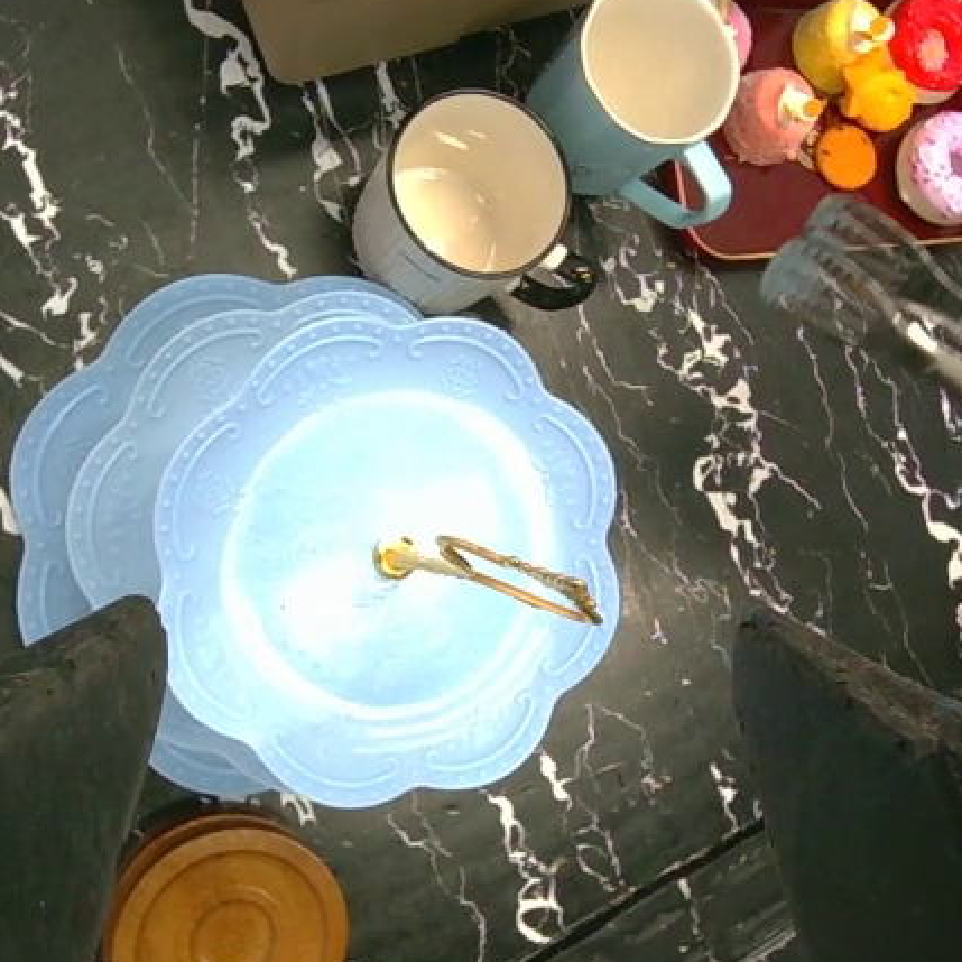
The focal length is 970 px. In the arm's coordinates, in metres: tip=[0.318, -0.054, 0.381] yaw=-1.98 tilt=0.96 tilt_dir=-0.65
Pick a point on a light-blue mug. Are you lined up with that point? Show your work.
Light-blue mug: at (633, 95)
Where the gripper would land, going straight down: (287, 578)
Offset right in the image ≈ 0.175 m
Offset up in the image ≈ 0.222 m
Image right, in the arm's axes = (cos(yaw), sin(yaw)) = (cos(-1.98), sin(-1.98)) = (-0.398, -0.917)
Image up, in the arm's axes = (-sin(yaw), cos(yaw)) = (0.917, -0.398)
Move = offset right · image right + offset up · image up = 0.175 · (-0.398, -0.917) + 0.222 · (0.917, -0.398) = (0.134, -0.249) m
New position = tip + move = (0.318, -0.054) + (0.134, -0.249) = (0.452, -0.303) m
Distance to move = √(0.134² + (-0.249)²) = 0.283 m
Lined up (within 0.02 m)? 0.283 ≥ 0.02, so no
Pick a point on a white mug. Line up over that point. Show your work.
White mug: at (460, 214)
Where the gripper would land, going straight down: (287, 578)
Offset right in the image ≈ 0.094 m
Offset up in the image ≈ 0.160 m
Image right, in the arm's axes = (cos(yaw), sin(yaw)) = (cos(-1.98), sin(-1.98)) = (-0.398, -0.917)
Image up, in the arm's axes = (-sin(yaw), cos(yaw)) = (0.917, -0.398)
Move = offset right · image right + offset up · image up = 0.094 · (-0.398, -0.917) + 0.160 · (0.917, -0.398) = (0.109, -0.150) m
New position = tip + move = (0.318, -0.054) + (0.109, -0.150) = (0.427, -0.204) m
Distance to move = √(0.109² + (-0.150)²) = 0.185 m
Lined up already (within 0.02 m)? 0.185 ≥ 0.02, so no
